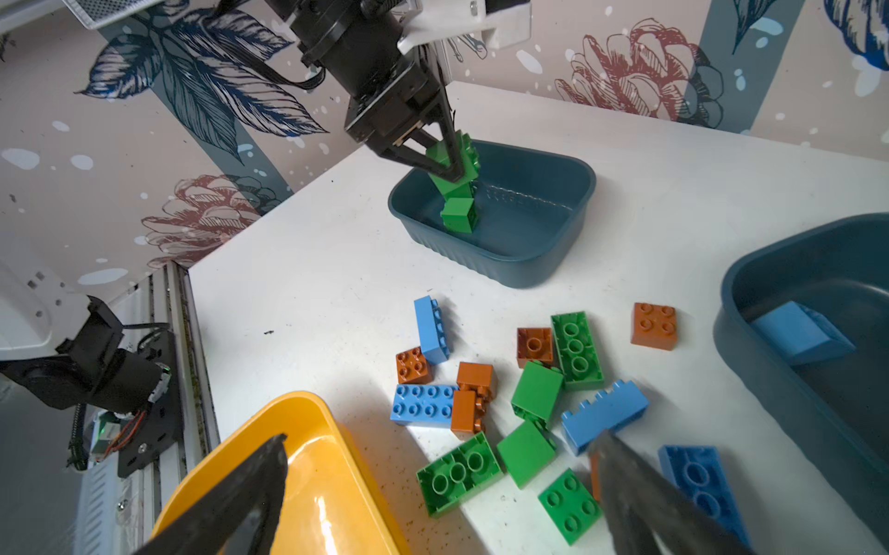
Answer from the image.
- how far is the green brick at x=569, y=503 off the gripper centerline, left or right? Use a full sentence.
- Taken left-right from the claw, the green brick at x=569, y=503 is located 91 millimetres right.
- Let me know the depth of the green brick at x=569, y=503. Use a full sentence.
- The image puts the green brick at x=569, y=503 at a depth of 219 millimetres.
- Compute the distance along the gripper's forward axis from the finger tips to the blue lego at x=433, y=342. Use a full sentence.
- To be level with the blue lego at x=433, y=342, the gripper must still advance 190 millimetres.
- How much reach is still needed along the approach axis to get level with the blue brick at x=618, y=407? Use a full sentence.
- The fingertips would come level with the blue brick at x=618, y=407 after a forward move of 104 millimetres.
- Test item: indicate whether the blue brick at x=618, y=407 is located left or right of the gripper. Use a full sentence.
- The lateral correction needed for the blue brick at x=618, y=407 is to the right.
- how much up/down does the arm need to go, in the gripper's own frame, to face the green brick at x=569, y=503 straight on
Use a full sentence.
- The vertical component of the green brick at x=569, y=503's offset from the gripper axis, in the wrist image, is 148 millimetres down.
